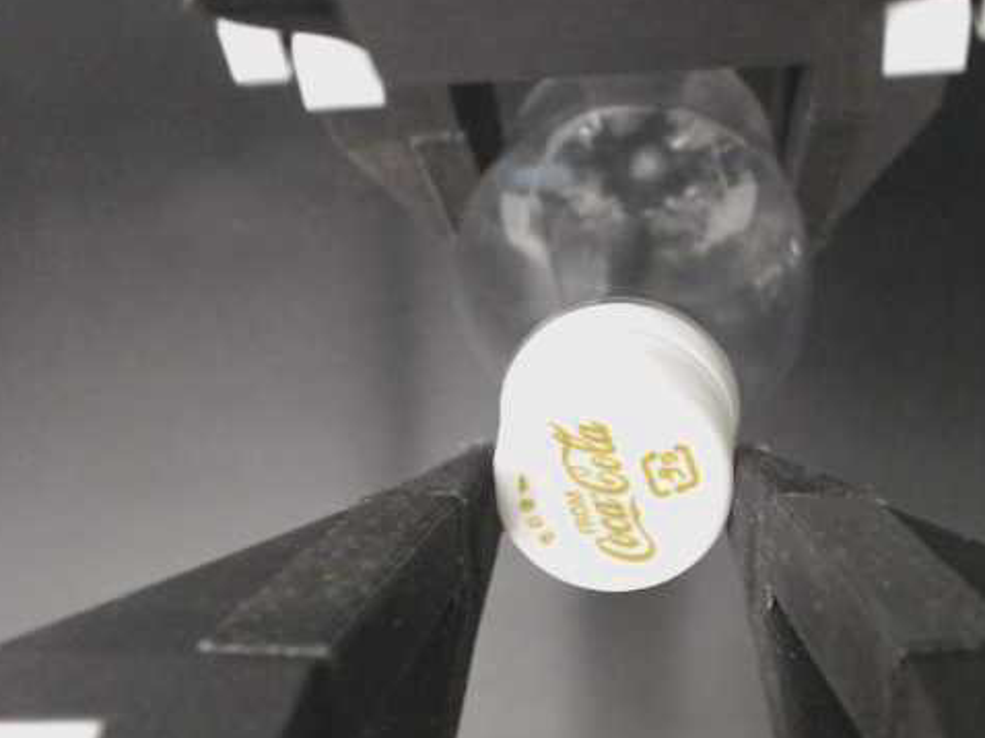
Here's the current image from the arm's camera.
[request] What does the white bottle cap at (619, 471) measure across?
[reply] 3.0 cm, roughly.
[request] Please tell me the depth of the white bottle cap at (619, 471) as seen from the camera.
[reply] About 17.3 cm from the camera.
